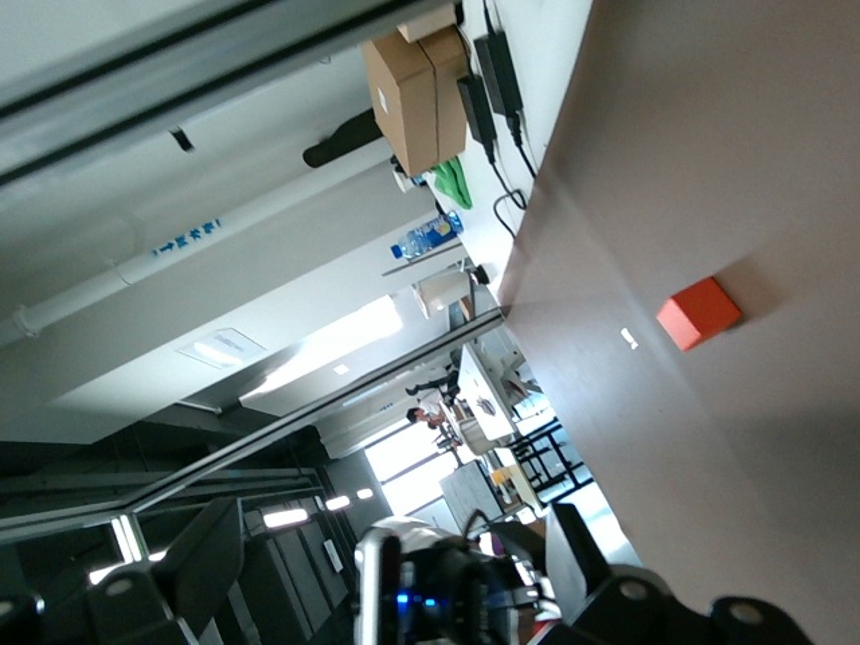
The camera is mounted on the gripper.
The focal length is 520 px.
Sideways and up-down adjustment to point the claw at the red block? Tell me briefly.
Move the gripper 27.3cm right and 3.2cm up.
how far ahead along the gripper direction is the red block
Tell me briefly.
About 34.0cm along the axis.
